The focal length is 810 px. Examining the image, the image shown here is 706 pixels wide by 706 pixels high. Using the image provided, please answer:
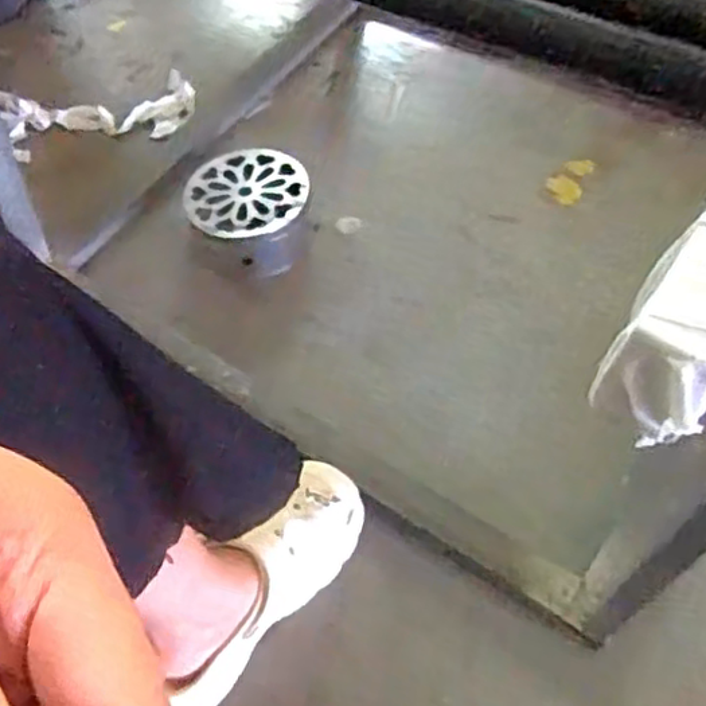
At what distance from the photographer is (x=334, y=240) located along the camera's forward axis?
0.929m

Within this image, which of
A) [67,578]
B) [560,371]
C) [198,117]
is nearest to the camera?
[67,578]

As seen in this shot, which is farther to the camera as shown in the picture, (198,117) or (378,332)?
(198,117)

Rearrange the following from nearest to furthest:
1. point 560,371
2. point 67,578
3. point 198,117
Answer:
point 67,578 < point 560,371 < point 198,117

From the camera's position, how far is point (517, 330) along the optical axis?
0.861 metres

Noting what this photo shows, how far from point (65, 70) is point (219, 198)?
373 millimetres

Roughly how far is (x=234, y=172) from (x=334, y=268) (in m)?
0.150

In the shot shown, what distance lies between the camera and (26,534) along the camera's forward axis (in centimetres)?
12.8

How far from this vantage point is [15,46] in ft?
3.575

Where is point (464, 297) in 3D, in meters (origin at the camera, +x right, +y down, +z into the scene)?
(0.108, -0.052, 0.889)

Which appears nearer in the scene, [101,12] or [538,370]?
[538,370]

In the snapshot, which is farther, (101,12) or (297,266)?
(101,12)

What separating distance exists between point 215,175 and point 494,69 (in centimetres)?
41.5

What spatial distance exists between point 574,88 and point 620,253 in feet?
0.932

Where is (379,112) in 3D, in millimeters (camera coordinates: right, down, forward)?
(23, -292, 1073)

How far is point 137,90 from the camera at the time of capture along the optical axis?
1.082 meters

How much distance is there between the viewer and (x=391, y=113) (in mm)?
1073

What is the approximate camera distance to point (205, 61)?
110.3 centimetres

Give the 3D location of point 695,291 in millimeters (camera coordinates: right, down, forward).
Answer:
(80, -13, 219)

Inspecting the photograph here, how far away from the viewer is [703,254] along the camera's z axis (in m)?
0.227

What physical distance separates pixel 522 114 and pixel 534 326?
344mm

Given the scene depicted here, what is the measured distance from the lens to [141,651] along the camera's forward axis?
5.01 inches

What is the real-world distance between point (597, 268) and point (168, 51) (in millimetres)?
616
